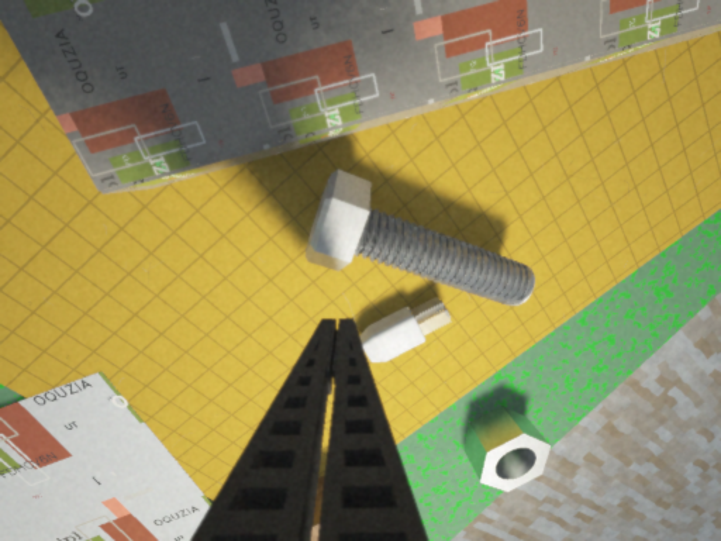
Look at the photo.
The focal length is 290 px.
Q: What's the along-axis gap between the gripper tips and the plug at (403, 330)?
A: 21mm forward.
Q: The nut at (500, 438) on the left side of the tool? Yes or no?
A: no
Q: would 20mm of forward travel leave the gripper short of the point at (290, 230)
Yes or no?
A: yes
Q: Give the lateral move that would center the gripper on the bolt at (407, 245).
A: Roughly 25mm right.
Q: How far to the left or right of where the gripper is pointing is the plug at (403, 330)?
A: 28mm right.
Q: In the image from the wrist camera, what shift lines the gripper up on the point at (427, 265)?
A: I'd say 34mm right and 20mm up.
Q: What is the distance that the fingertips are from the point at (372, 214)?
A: My estimate: 44mm.
